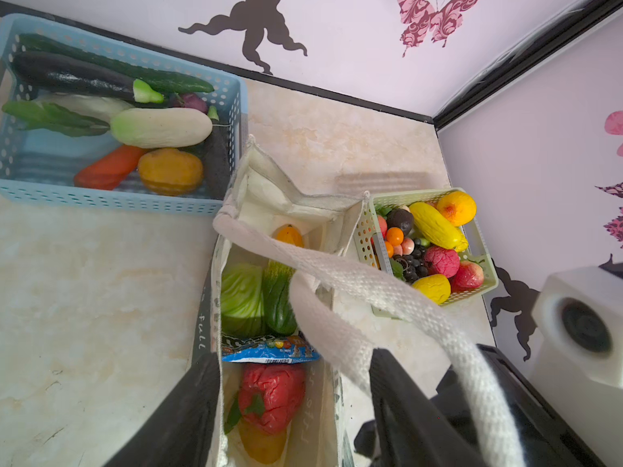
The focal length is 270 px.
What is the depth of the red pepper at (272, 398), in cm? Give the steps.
True size ≈ 7.4 cm
Edge pixels: (238, 398), (302, 399)
Size in pixels = √((302 − 238)² + (399 − 398)²) = 64 px
Depth = focal length × true size / size in pixels = 270 × 7.4 / 64 = 31.2 cm
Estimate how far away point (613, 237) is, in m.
0.52
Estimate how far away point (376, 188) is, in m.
0.61
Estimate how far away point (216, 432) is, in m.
0.17
